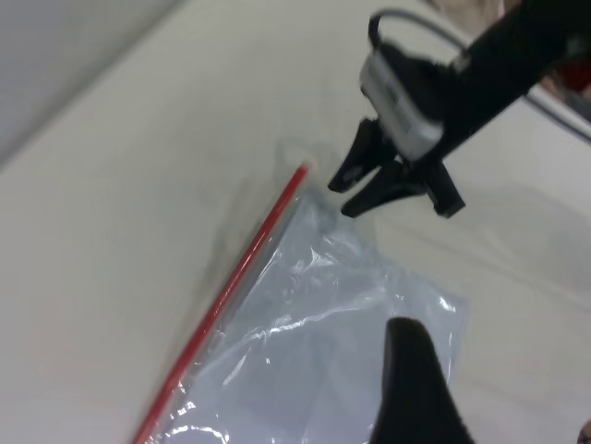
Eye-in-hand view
Operator: What's the camera's distance to the spot at pixel <196, 71>?
[A] 0.376 m
[B] 0.577 m
Robot: B
Operator: What's the camera's distance to the spot at pixel <142, 73>?
[A] 0.552 m
[B] 0.357 m
[C] 0.856 m
Robot: A
Operator: What's the camera's distance to the spot at pixel <275, 13>?
[A] 0.661 m
[B] 0.460 m
Robot: A
Operator: What's the camera's distance to the spot at pixel <138, 18>?
[A] 0.196 m
[B] 0.330 m
[C] 0.556 m
Robot: C
Operator: What's the camera's distance to the spot at pixel <257, 243>?
[A] 0.301 m
[B] 0.896 m
[C] 0.519 m
[D] 0.174 m
Robot: C
Operator: What's the camera's distance to the spot at pixel <45, 405>?
[A] 0.407 m
[B] 0.211 m
Robot: A
